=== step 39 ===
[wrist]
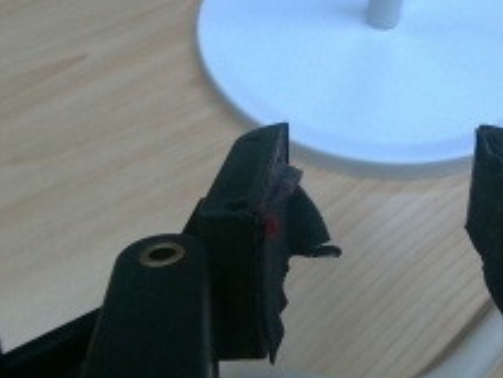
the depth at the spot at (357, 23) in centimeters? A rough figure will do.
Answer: Around 29 cm.
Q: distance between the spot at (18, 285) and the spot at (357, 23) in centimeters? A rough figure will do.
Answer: Around 21 cm.
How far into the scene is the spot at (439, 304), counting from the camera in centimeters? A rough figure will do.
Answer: Around 21 cm.
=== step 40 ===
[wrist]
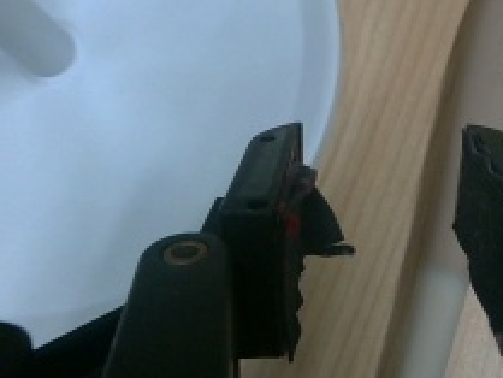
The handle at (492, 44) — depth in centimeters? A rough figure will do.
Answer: Around 16 cm.
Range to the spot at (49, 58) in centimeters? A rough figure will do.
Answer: Around 19 cm.
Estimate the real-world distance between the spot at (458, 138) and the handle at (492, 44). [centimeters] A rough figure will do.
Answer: Around 3 cm.
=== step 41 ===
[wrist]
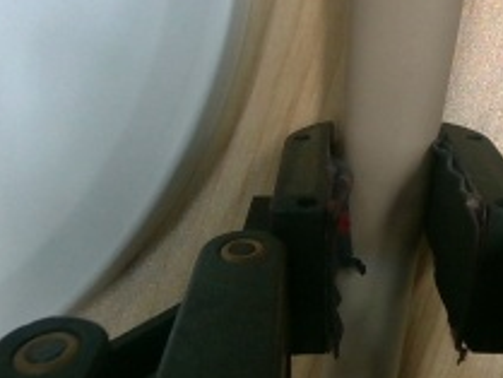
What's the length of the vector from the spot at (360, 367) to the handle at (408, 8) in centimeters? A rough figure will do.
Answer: Around 6 cm.
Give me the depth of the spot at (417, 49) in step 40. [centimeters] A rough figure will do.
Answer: Around 18 cm.
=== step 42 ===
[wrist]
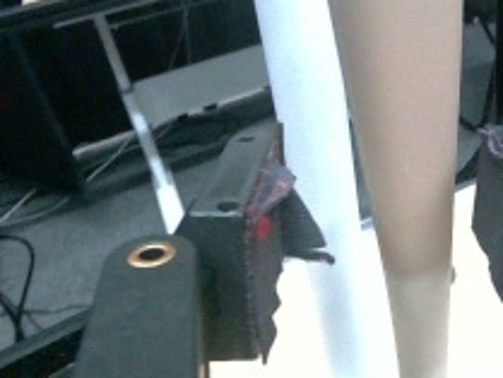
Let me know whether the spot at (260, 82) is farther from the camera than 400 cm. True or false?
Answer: False.
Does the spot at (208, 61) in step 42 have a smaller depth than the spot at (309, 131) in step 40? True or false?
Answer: False.
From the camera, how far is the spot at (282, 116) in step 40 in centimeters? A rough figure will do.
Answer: Around 18 cm.
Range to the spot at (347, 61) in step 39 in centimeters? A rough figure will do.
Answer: Around 27 cm.
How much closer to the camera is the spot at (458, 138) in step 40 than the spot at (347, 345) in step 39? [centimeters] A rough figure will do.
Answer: 4 cm.
